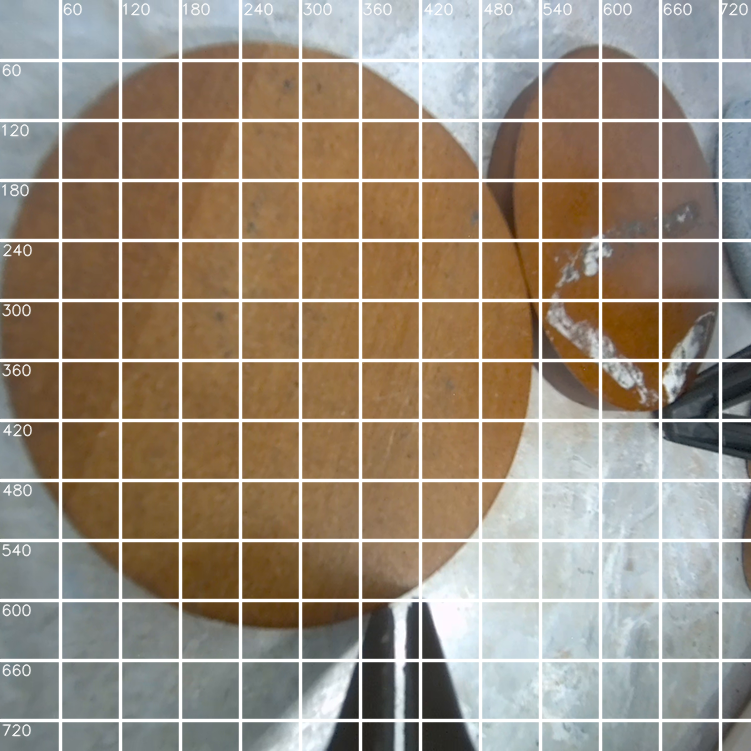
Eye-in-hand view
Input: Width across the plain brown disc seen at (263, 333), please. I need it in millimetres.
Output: approximately 108 millimeters
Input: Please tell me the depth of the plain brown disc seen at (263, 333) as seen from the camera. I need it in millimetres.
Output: approximately 80 millimeters
